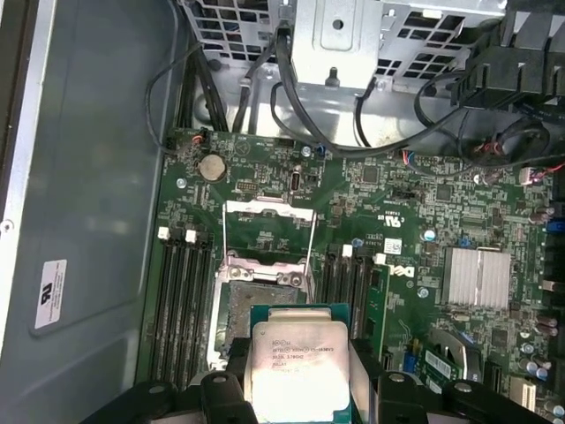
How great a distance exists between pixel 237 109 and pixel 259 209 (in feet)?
0.29

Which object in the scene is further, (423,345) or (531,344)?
(531,344)

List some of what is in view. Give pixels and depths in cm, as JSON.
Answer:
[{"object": "cpu cover", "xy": [269, 207], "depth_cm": 27.1}]

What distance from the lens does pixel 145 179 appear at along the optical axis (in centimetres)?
25.2

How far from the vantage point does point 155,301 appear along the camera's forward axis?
267 millimetres

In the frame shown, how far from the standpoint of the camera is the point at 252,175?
274mm

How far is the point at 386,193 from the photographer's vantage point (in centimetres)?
27.2

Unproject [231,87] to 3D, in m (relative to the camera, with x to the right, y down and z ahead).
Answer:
(-0.041, -0.109, 0.296)

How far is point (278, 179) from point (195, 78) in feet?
0.38

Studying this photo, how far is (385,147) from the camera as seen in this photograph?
10.47 inches

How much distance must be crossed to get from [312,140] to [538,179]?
17.8cm

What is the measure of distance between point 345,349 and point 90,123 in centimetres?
16.3

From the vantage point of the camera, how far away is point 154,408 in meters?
0.10

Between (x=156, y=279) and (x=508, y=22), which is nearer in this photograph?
(x=508, y=22)

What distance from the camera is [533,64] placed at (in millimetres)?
199

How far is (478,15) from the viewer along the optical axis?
0.20 meters

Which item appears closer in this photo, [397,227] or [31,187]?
[31,187]

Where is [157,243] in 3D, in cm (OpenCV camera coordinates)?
(-9.5, 2.1, 27.0)
